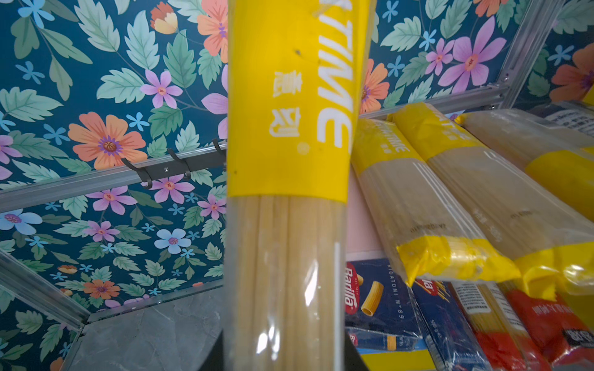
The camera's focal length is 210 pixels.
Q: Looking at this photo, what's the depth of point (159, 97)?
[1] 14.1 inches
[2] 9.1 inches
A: [1] 14.1 inches
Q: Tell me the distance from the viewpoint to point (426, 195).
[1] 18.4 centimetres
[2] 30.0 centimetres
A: [1] 18.4 centimetres
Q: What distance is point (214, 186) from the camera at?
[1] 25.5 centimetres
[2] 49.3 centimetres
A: [2] 49.3 centimetres
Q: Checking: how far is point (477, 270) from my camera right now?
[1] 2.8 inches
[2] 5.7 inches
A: [2] 5.7 inches
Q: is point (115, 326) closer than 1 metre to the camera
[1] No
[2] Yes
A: [2] Yes
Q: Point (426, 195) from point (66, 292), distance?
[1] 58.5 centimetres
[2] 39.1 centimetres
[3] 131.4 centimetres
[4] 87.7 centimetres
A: [4] 87.7 centimetres
